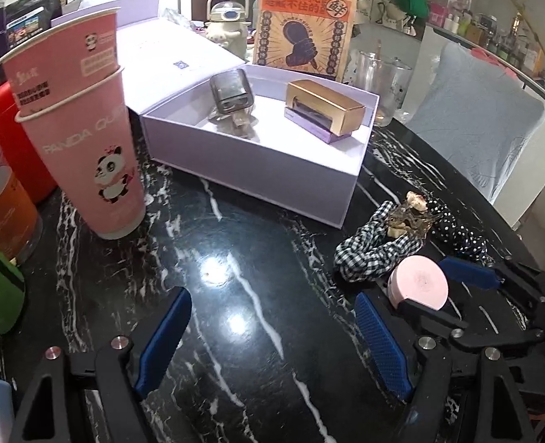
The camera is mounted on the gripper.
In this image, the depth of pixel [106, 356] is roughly 2.4 in.
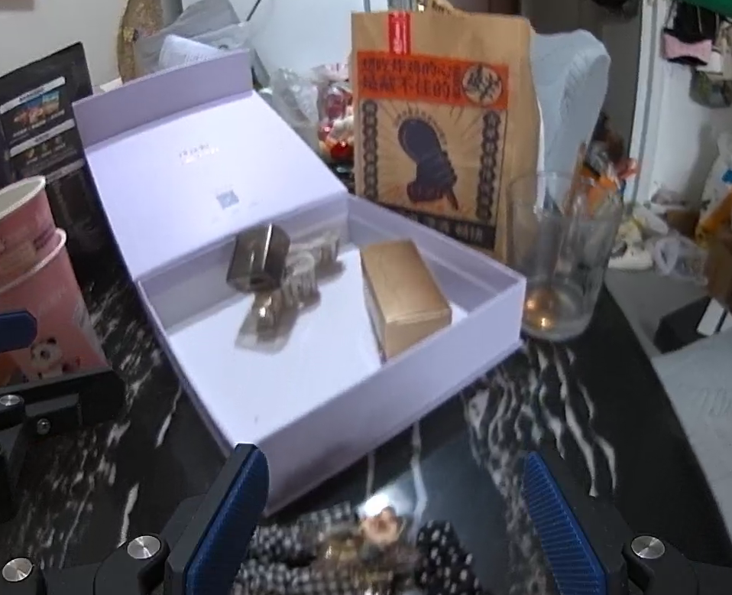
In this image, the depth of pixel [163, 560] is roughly 2.9 in.
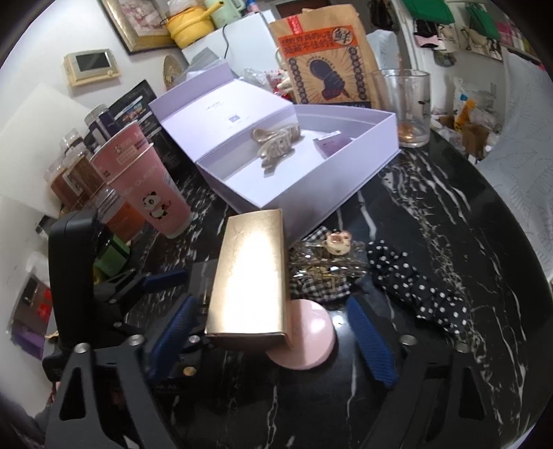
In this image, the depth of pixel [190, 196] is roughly 15.1 in.
